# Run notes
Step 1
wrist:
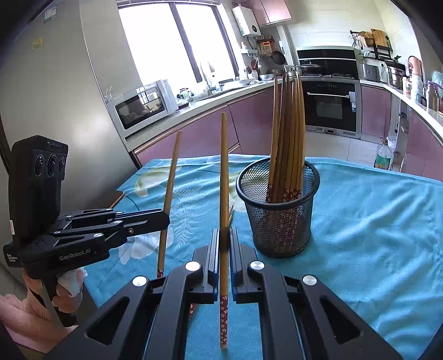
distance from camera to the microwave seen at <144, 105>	84 cm
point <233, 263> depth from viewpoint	8 cm
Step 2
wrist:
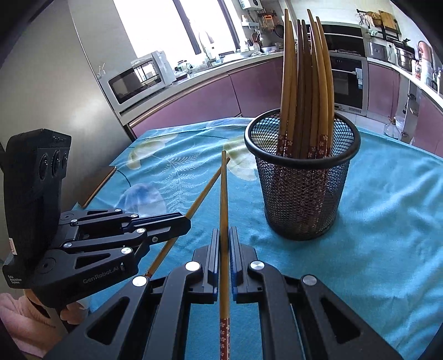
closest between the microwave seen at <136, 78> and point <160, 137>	point <160, 137>
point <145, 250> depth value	11 cm
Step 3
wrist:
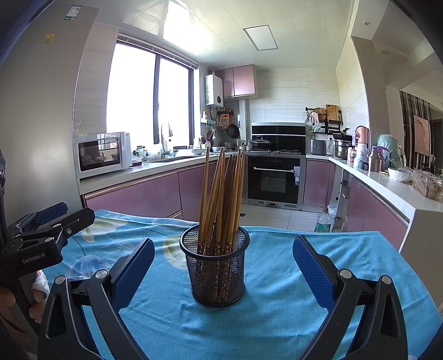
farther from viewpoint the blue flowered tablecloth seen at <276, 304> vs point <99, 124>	point <99, 124>
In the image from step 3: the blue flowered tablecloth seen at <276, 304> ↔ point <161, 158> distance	173 cm
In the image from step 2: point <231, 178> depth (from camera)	24 cm
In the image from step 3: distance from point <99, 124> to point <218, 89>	198 cm
